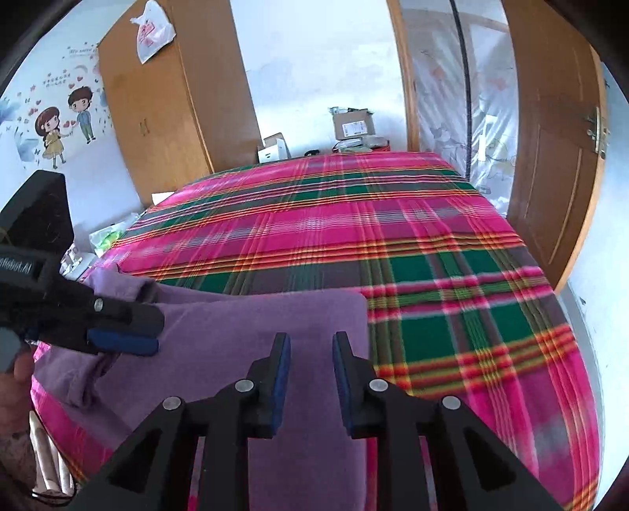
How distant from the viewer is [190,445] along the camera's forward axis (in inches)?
2.23

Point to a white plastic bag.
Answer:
(153, 33)

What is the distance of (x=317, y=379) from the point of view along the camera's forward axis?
12.6 cm

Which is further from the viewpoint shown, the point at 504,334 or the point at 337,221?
the point at 337,221

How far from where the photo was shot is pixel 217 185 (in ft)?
1.82

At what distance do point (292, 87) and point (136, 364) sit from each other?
1593mm

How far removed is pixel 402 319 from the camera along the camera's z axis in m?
0.17

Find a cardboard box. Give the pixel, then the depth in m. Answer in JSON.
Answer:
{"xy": [352, 122], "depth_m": 1.112}

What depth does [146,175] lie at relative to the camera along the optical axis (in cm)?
123.1

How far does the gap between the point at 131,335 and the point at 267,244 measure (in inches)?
8.11

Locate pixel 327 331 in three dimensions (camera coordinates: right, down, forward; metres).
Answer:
(0.009, 0.034, 0.146)

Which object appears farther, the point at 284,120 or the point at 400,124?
the point at 284,120

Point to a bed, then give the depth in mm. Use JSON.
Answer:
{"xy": [432, 244], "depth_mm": 236}

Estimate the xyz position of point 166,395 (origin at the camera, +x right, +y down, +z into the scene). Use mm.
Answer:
(-99, 81, 128)

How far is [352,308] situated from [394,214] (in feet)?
0.61

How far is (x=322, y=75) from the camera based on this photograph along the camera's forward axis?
105.3 cm

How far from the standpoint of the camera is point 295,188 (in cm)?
42.1

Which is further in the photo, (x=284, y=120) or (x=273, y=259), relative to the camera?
(x=284, y=120)

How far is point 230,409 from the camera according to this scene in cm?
6.5

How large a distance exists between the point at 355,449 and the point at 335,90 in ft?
5.08
